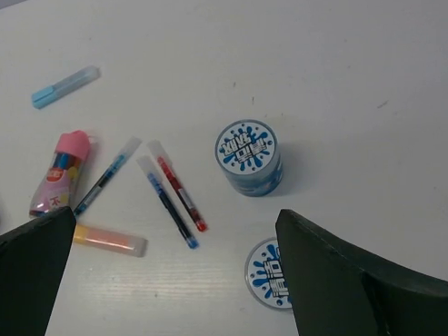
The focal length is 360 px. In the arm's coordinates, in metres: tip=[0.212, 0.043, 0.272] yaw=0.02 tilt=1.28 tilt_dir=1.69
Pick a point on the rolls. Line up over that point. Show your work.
Rolls: pixel (249, 157)
Going straight down, the gripper lands at: (254, 272)
Gap right in the image ≈ 0.003 m
Gap up in the image ≈ 0.110 m
Image right, in the arm's axes = (cos(yaw), sin(yaw)) = (cos(0.02), sin(0.02)) = (1.000, 0.020)
Image up, in the arm's axes = (-sin(yaw), cos(yaw)) = (-0.020, 1.000)
Move = gap right · image right + gap up · image up = 0.003 · (1.000, 0.020) + 0.110 · (-0.020, 1.000) = (0.001, 0.110) m
Goal = tip + move = (0.212, 0.043) + (0.001, 0.110) = (0.213, 0.153) m
Length of the move = √(0.001² + 0.110²) = 0.110 m
Already lined up (within 0.02 m)? 0.110 ≥ 0.02, so no
